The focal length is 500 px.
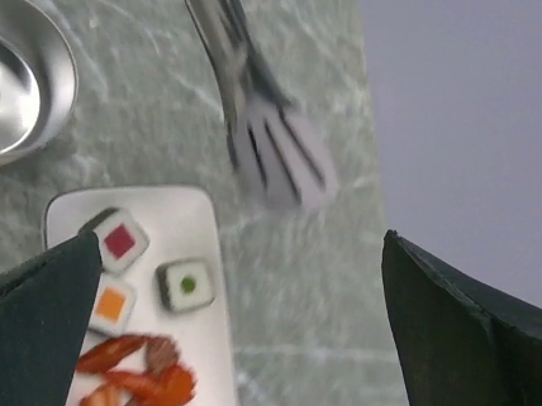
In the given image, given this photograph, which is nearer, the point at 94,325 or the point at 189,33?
the point at 94,325

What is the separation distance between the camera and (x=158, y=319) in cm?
42.8

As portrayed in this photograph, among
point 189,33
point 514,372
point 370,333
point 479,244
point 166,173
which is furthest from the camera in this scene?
point 370,333

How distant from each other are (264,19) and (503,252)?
386 millimetres

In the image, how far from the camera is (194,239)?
44.9 cm

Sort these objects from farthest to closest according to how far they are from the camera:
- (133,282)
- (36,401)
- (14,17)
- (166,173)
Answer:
(166,173)
(133,282)
(14,17)
(36,401)

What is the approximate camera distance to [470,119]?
60.6 centimetres

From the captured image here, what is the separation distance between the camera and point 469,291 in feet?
0.33

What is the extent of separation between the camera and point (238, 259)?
0.51 m

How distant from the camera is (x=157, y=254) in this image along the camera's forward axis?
17.03 inches

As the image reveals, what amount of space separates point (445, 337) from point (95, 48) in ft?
1.34

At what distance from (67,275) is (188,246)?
1.067 ft

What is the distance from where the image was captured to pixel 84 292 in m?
0.14

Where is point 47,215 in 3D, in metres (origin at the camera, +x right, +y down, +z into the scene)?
(-0.162, 0.009, 0.355)

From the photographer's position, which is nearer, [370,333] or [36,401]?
[36,401]

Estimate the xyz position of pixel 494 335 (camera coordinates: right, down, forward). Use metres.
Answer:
(0.035, 0.021, 0.080)

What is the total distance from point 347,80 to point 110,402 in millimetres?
484

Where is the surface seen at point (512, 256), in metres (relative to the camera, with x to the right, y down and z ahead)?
(0.274, 0.060, 0.575)

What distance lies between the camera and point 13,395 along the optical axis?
0.10m

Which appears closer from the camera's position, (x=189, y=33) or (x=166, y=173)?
(x=166, y=173)

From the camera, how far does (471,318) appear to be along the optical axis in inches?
3.44

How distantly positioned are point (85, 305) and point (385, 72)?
62.6cm

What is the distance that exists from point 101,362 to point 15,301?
30.5 centimetres
